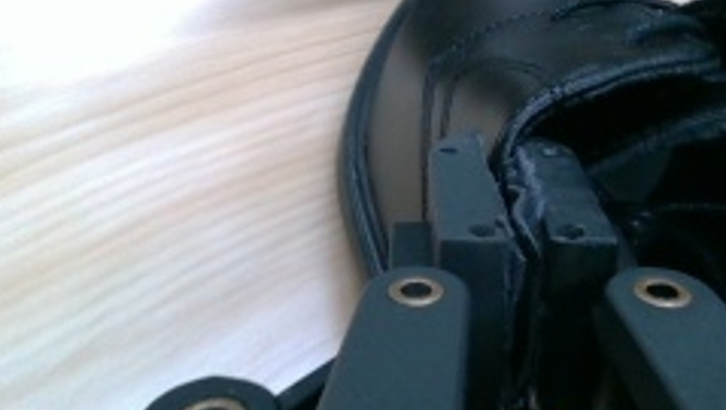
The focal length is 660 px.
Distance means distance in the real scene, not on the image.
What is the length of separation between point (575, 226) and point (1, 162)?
174 millimetres

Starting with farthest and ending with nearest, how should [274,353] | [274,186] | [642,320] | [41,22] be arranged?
[41,22] → [274,186] → [274,353] → [642,320]

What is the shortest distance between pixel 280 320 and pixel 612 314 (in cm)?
12.0

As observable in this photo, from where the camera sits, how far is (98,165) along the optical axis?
7.96 inches

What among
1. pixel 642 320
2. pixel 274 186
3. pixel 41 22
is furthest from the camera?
pixel 41 22

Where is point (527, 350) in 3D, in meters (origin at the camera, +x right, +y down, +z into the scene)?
(0.022, 0.019, 0.085)

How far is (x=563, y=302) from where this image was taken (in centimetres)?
8.1

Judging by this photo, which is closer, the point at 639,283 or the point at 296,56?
the point at 639,283

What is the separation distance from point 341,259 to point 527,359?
0.111m

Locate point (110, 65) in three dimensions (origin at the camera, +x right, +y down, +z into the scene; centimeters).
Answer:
(-8.4, -4.7, 22.9)

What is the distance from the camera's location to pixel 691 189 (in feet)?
0.465

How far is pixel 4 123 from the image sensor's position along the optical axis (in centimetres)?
20.6

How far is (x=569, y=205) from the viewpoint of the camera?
0.086 metres

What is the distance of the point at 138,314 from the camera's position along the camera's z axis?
174mm

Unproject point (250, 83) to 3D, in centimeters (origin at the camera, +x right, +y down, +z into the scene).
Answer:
(-3.9, -4.3, 23.4)

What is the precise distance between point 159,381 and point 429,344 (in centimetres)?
11.6

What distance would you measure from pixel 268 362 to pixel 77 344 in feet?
0.150

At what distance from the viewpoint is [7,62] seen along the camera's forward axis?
223mm

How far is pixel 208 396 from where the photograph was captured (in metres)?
0.067

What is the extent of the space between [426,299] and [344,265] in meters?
0.120

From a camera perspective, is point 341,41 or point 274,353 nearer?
point 274,353

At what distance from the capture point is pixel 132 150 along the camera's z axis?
0.207 metres

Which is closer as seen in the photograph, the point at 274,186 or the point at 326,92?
the point at 274,186
